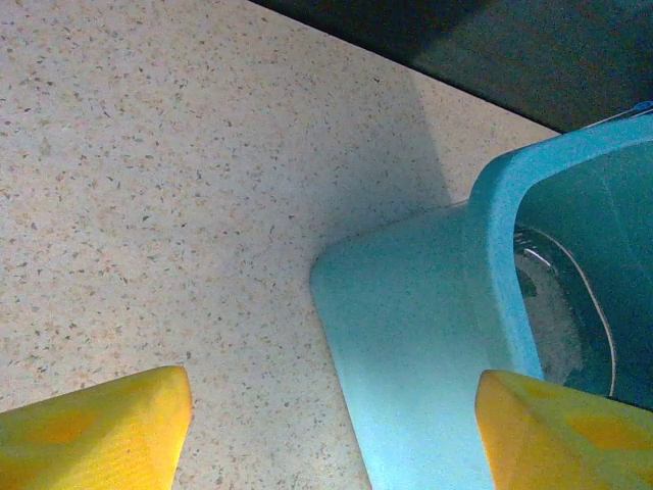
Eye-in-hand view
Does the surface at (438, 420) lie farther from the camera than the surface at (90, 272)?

no

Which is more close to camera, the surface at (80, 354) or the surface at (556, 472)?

the surface at (556, 472)

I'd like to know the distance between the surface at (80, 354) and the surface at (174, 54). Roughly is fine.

20 cm

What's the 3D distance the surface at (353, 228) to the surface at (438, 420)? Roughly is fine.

17 cm

